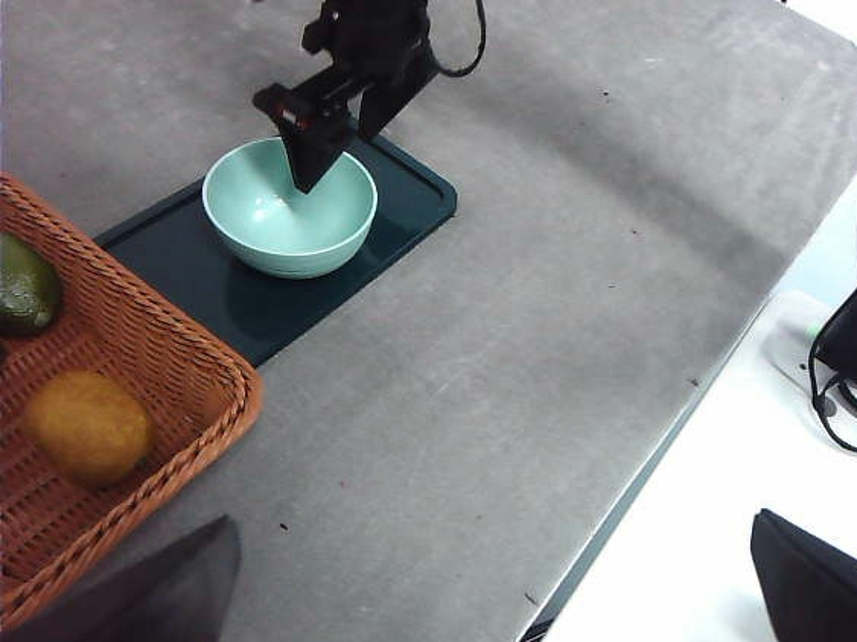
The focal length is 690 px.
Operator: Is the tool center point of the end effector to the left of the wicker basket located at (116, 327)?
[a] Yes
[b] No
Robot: b
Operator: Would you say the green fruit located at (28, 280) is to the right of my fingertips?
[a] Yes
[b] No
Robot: b
